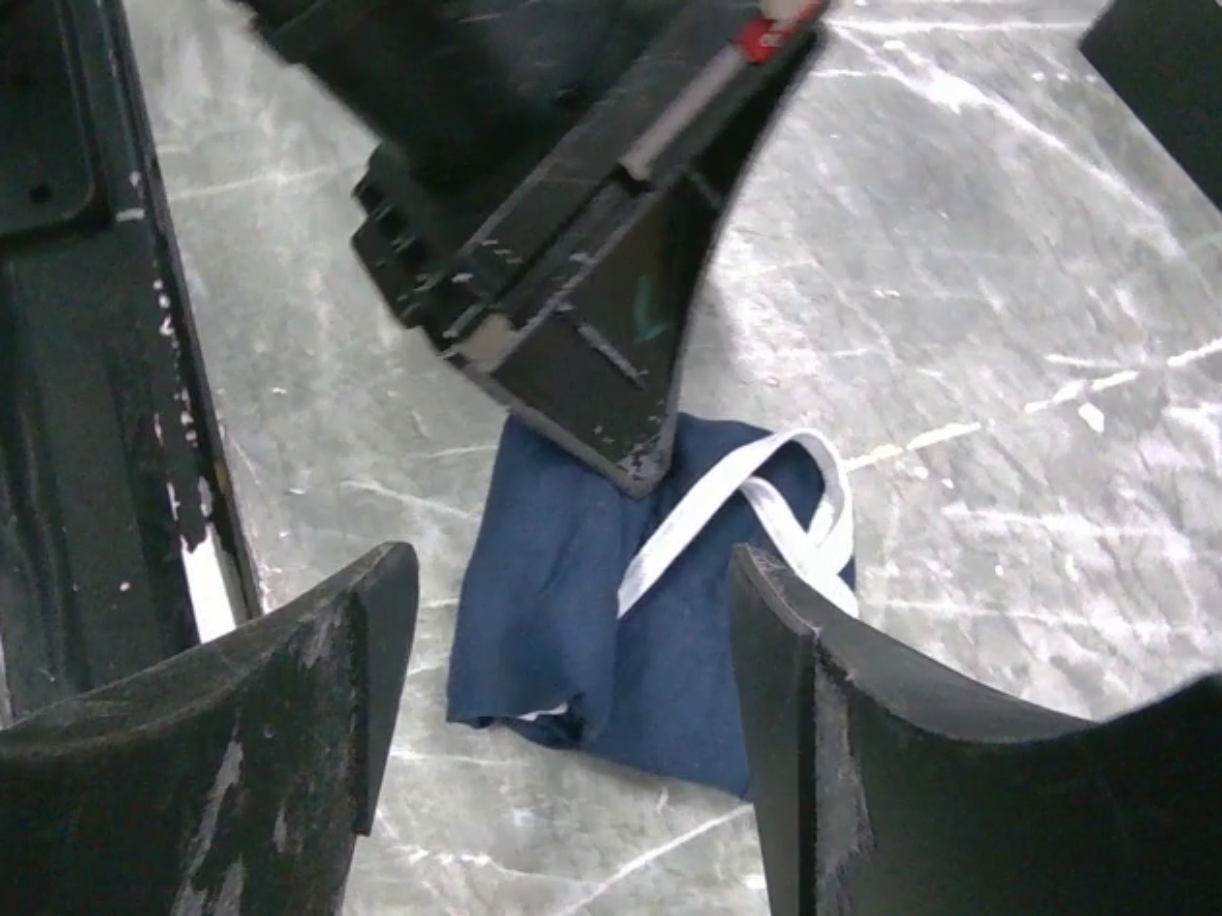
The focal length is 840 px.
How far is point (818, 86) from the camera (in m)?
0.285
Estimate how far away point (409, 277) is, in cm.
16.5
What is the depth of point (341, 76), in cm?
14.1
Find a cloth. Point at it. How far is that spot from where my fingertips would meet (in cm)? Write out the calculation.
Where the fingertips would meet: at (573, 566), depth ≈ 14.9 cm
Cloth: at (593, 659), depth ≈ 20.8 cm
Ahead = object depth - fingertip depth = 20.8 - 14.9 = 5.9 cm
Right of the fingertips ≈ 0.3 cm
Down from the fingertips ≈ 3.0 cm
Total distance = sqrt(ahead^2 + right^2 + down^2) = sqrt(5.9^2 + 0.3^2 + 3.0^2) = 6.6 cm
